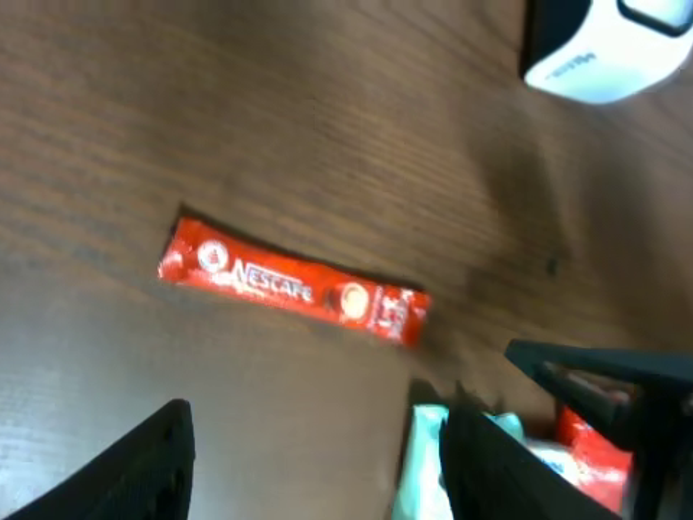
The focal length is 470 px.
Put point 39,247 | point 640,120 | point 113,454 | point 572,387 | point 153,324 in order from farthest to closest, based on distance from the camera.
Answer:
point 640,120
point 572,387
point 153,324
point 39,247
point 113,454

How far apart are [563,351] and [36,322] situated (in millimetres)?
254

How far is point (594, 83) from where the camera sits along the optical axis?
1.065 ft

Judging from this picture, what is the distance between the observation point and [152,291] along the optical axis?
0.761 feet

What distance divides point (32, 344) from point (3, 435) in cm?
4.4

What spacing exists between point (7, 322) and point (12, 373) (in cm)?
2.4

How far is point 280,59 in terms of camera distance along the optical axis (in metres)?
0.258

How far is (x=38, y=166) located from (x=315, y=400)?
18.9 cm

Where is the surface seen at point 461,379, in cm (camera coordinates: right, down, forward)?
(7.6, 7.9, 31.8)

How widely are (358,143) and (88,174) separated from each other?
148mm

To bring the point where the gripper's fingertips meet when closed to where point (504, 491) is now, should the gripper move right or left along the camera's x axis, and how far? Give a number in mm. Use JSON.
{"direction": "right", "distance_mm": 29}

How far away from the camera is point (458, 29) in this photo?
31.0cm

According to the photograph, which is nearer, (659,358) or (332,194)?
(659,358)

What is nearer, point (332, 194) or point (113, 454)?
point (113, 454)

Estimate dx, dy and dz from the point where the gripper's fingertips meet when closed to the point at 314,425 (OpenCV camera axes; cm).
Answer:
(-1.2, 6.3, 17.8)

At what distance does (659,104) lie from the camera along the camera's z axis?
0.399 meters

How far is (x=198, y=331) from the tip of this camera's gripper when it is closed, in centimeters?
16.4

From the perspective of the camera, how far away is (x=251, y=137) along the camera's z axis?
25.2 cm

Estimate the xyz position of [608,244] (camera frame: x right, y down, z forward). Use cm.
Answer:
(20.2, -1.2, 37.7)

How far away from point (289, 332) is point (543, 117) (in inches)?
9.36

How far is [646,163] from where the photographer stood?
394 mm

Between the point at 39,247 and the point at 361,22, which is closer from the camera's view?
the point at 39,247

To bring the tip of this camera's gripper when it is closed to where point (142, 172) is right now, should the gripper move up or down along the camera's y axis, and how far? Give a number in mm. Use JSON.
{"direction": "up", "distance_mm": 78}

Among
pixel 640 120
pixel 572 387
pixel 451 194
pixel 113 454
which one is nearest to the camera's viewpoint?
pixel 113 454

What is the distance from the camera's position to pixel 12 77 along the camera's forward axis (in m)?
0.203

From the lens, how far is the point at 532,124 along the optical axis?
0.339 metres

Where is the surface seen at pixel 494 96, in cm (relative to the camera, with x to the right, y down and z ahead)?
(9.9, -11.1, 32.4)
